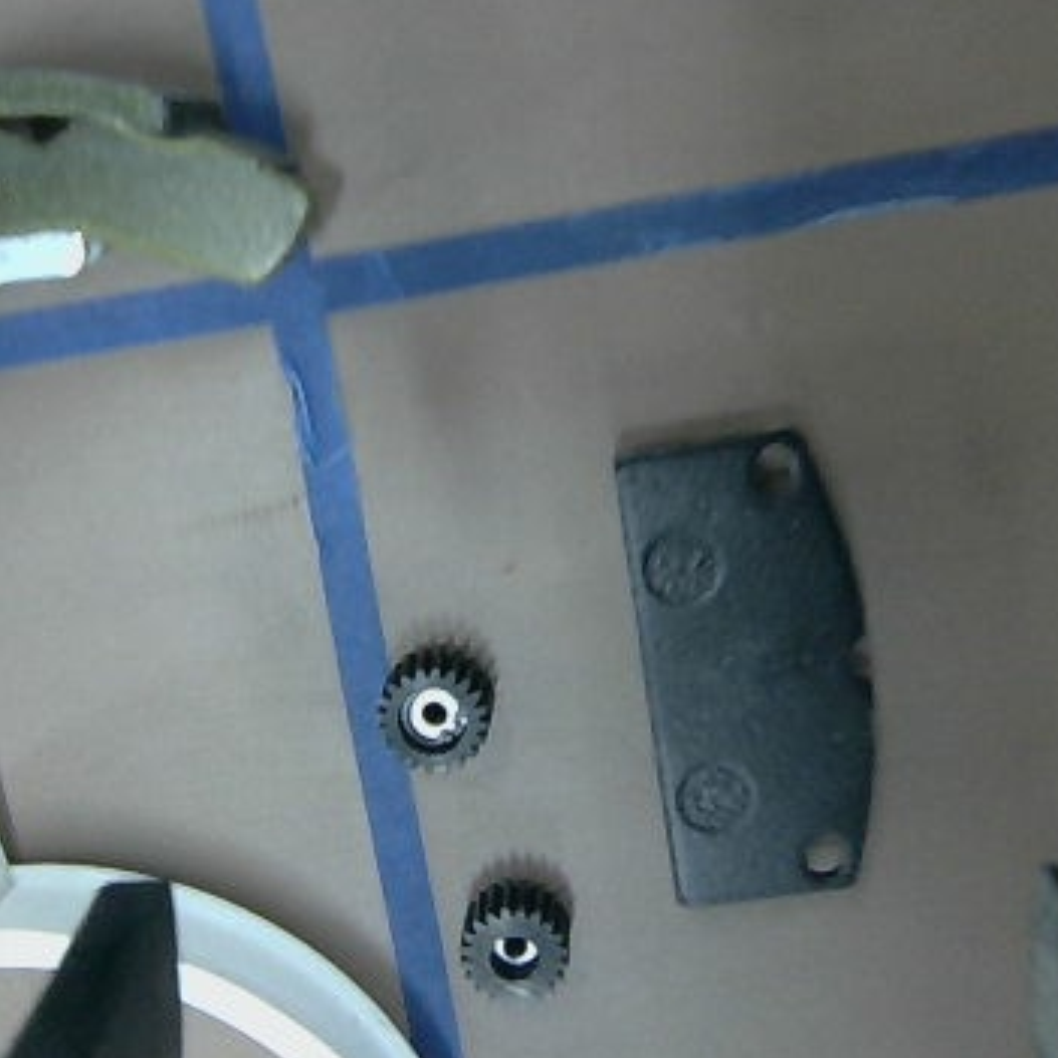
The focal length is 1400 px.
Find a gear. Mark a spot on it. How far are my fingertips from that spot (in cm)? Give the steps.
Where the fingertips would meet: pixel (592, 901), depth ≈ 16.0 cm
Gear: pixel (513, 923), depth ≈ 27.2 cm
Forward = object depth - fingertip depth = 27.2 - 16.0 = 11.2 cm
Right of the fingertips ≈ -0.7 cm
Down from the fingertips ≈ 4.4 cm
Distance = sqrt(forward^2 + right^2 + down^2) = sqrt(11.2^2 + (-0.7)^2 + 4.4^2) = 12.1 cm
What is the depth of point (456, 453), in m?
0.263
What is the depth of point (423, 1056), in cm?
28.9
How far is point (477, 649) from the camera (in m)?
0.270
